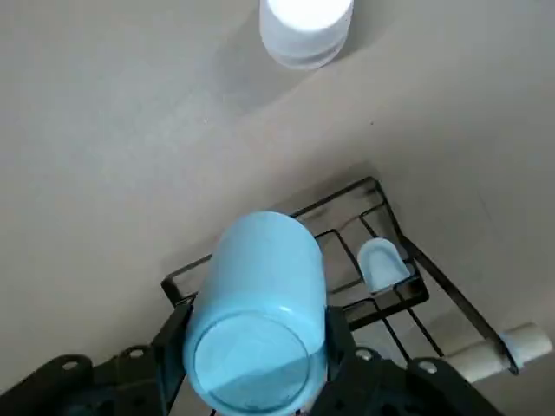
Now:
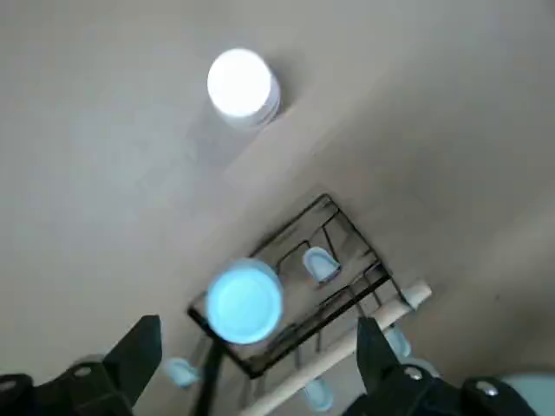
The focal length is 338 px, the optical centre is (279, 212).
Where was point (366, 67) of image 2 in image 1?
[468, 21]
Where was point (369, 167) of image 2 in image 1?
[436, 156]
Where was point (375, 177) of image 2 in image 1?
[440, 170]
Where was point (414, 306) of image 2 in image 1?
[519, 364]
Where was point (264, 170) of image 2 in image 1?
[302, 128]
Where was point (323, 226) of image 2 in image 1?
[361, 217]
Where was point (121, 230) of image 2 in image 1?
[102, 164]
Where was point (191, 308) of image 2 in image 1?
[167, 281]
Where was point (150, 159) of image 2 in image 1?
[158, 80]
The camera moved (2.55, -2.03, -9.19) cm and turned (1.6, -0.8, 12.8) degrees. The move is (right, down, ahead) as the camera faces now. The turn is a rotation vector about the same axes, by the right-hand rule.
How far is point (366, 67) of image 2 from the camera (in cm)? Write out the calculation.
Match in image 1: (468, 21)
Lens distortion: small
Without the rotation = (468, 21) rotated by (-1.6, 0.8, -12.8) degrees = (425, -5)
Shift in y = -5 - 67 = -72 px
Pixels from centre = -5 - 212 = -217 px
Depth = (focal length · move down - pixels from centre · move ahead) / shift = (338 · (-2.03) - (-217) · (-9.19)) / (-72) = (-686.14 - 1994.23) / (-72) = -2680.37 / (-72) = 37.2 cm
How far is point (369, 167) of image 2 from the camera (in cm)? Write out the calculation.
Match in image 1: (436, 156)
Lens distortion: small
Without the rotation = (436, 156) rotated by (-1.6, 0.8, -12.8) degrees = (426, 131)
Shift in x = 426 - 369 = 57 px
Pixels from centre = 426 - 279 = 147 px
Depth = (focal length · move right - pixels from centre · move ahead) / shift = (338 · 2.55 - 147 · (-9.19)) / 57 = (861.9 - (-1350.93)) / 57 = 2212.83 / 57 = 38.8 cm
